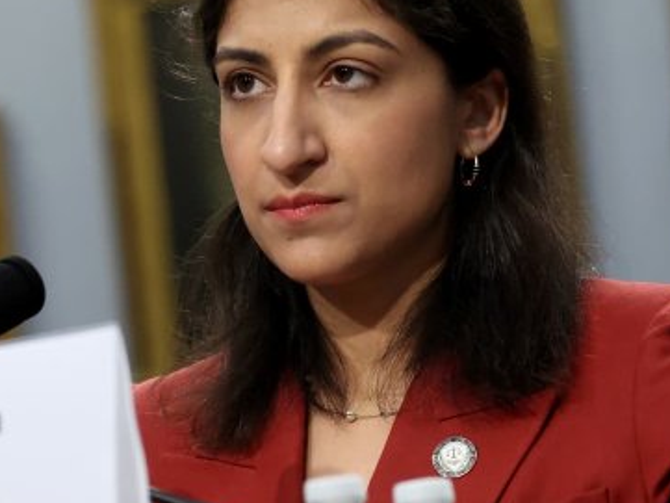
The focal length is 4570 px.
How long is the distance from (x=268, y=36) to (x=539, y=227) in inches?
22.9

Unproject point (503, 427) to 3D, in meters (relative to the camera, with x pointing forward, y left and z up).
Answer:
(5.97, -0.22, -0.23)

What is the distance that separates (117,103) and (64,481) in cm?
943

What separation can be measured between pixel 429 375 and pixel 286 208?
1.18 feet

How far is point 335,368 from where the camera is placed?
21.2ft

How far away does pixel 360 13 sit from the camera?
6110mm

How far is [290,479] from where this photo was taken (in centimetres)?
611

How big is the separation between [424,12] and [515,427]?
60 centimetres

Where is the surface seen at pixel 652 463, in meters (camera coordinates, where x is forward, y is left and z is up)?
(5.72, -0.40, -0.27)

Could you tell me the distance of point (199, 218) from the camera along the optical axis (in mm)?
13021

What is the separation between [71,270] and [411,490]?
374 inches

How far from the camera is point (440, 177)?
6.28m

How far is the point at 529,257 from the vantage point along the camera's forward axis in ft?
20.8

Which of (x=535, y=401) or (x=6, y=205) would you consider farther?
(x=6, y=205)

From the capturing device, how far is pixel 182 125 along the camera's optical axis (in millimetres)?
13111

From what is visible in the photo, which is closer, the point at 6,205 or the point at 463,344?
the point at 463,344

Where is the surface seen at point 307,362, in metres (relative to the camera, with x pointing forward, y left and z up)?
(6.48, 0.04, -0.16)

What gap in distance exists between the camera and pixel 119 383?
12.8 ft

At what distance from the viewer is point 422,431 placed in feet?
19.8

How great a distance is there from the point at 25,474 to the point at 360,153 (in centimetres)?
222

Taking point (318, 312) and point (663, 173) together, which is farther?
point (663, 173)
